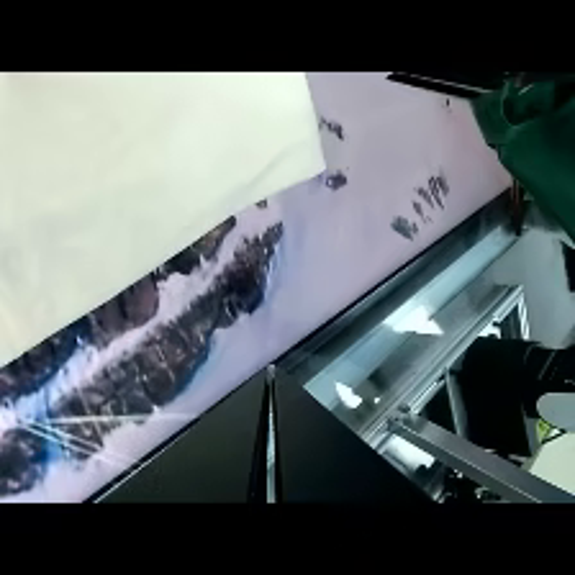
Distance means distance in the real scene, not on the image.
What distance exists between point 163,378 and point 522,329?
24.06 inches

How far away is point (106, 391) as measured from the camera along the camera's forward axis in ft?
1.48

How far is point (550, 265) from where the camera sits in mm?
1023

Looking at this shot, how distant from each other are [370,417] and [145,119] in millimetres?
373

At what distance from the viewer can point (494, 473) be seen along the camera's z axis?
541 millimetres

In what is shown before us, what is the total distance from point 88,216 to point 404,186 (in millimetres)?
422

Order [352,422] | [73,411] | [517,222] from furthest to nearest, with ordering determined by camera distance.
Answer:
[517,222]
[352,422]
[73,411]

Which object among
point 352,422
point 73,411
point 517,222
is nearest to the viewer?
point 73,411

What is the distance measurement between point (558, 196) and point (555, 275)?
0.27 metres

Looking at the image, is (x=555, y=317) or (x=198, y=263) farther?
(x=555, y=317)

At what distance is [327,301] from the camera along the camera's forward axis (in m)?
0.63

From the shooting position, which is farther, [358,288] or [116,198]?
[358,288]

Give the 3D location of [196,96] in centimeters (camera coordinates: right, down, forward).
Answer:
(-5.6, -16.0, 49.1)

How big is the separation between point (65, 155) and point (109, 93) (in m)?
0.06

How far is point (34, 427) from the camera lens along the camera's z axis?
0.41 meters

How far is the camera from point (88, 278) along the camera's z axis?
43.9cm

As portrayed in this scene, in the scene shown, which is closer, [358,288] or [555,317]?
[358,288]

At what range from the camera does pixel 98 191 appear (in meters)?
0.44

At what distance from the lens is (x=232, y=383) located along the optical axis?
0.54 metres

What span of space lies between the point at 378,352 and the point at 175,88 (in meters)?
0.34

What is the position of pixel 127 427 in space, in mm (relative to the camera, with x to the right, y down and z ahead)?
(-105, 98, 462)

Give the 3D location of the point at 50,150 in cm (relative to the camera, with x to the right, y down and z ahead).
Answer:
(-14.4, -9.8, 41.0)

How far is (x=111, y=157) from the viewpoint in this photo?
0.45 metres
